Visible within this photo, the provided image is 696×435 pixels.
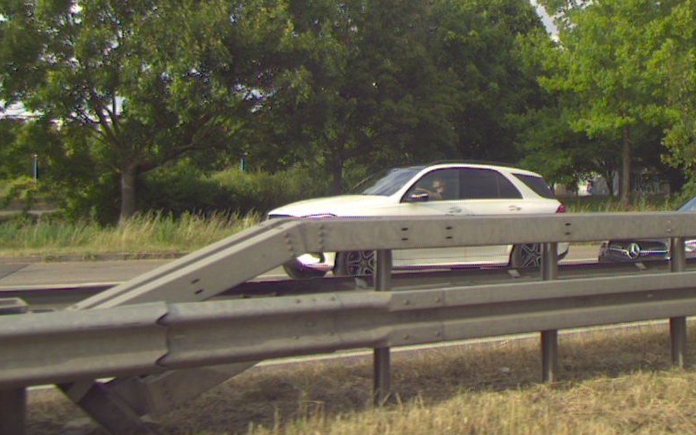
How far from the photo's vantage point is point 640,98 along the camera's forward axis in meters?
35.7

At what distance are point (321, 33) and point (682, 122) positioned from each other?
16.1 m

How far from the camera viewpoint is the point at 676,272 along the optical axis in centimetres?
630

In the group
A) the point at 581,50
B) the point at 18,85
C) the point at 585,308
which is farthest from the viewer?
the point at 581,50

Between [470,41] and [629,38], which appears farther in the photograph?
[470,41]

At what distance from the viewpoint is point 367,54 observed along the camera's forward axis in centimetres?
3295

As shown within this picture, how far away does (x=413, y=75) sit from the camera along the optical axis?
34.5 m

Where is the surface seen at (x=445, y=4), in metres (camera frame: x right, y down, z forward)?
(4.93, -10.38, 43.57)

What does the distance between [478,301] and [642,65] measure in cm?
3199

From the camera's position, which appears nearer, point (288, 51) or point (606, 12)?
point (288, 51)

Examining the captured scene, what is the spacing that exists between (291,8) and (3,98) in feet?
34.9

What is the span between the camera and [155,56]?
24379 mm

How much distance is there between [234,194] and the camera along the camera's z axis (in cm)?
3818

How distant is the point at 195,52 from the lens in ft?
76.8

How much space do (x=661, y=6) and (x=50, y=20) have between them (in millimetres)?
23758

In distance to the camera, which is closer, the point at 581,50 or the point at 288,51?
the point at 288,51

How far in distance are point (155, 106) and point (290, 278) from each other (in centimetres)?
2107

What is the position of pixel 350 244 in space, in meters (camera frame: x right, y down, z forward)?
(0.02, 0.15, 5.24)

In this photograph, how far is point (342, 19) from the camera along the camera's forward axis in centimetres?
3439

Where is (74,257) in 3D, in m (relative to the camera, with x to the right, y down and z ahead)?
(-5.45, 0.73, 17.61)

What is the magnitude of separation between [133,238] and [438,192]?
35.6 feet

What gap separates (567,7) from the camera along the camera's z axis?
36.4m

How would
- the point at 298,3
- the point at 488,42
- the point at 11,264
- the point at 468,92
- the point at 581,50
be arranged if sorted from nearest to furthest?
the point at 11,264 < the point at 298,3 < the point at 581,50 < the point at 468,92 < the point at 488,42
